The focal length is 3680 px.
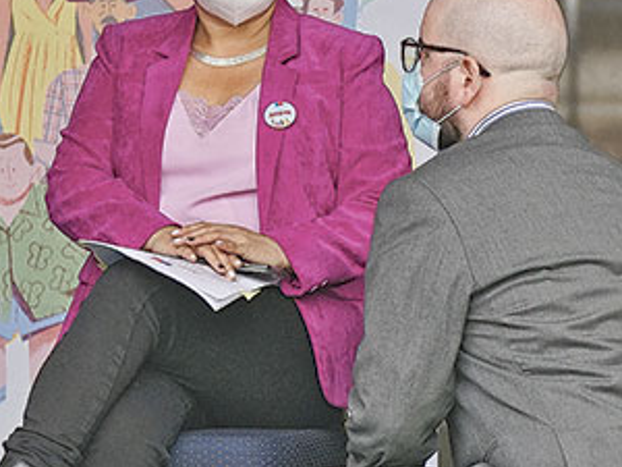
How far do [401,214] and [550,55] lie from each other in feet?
1.29

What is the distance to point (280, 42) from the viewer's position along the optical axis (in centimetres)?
595

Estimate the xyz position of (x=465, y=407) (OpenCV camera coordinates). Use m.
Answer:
(0.19, 0.21, 4.41)

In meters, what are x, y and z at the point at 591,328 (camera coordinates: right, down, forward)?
(0.32, 0.11, 4.24)

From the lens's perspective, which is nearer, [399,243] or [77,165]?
[399,243]

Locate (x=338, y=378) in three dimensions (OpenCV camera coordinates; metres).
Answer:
(0.04, 0.22, 5.52)

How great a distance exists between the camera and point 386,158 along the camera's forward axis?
5.85m

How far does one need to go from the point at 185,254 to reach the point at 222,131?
1.37ft

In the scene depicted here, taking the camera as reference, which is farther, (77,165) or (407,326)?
(77,165)

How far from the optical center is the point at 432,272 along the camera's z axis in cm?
431

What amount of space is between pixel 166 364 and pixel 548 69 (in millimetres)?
949

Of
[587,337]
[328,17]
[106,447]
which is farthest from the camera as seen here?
[328,17]

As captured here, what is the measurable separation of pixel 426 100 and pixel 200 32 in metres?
1.32

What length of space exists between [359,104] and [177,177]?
12.4 inches

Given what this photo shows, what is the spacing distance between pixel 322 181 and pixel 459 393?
4.63ft

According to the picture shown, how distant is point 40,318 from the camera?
304 inches

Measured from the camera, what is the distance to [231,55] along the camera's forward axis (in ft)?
19.8

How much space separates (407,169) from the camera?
19.4 ft

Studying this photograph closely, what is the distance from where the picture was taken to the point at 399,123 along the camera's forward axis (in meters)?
5.98

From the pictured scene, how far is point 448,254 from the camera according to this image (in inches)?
170

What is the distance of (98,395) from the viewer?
5.12 meters

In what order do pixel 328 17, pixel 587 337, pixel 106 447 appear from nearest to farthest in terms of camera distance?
pixel 587 337
pixel 106 447
pixel 328 17

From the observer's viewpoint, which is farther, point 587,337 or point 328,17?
point 328,17
